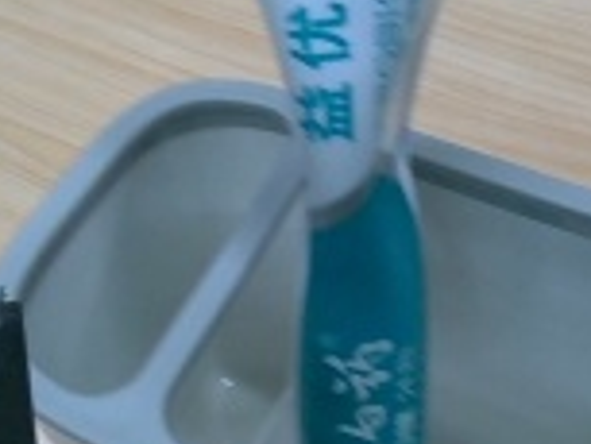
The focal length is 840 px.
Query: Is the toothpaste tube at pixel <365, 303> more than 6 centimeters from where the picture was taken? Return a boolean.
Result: true
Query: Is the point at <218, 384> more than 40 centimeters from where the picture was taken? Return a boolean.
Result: false
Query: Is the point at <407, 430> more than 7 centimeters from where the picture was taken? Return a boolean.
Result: true
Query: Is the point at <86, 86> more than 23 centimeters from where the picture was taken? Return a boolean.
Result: true
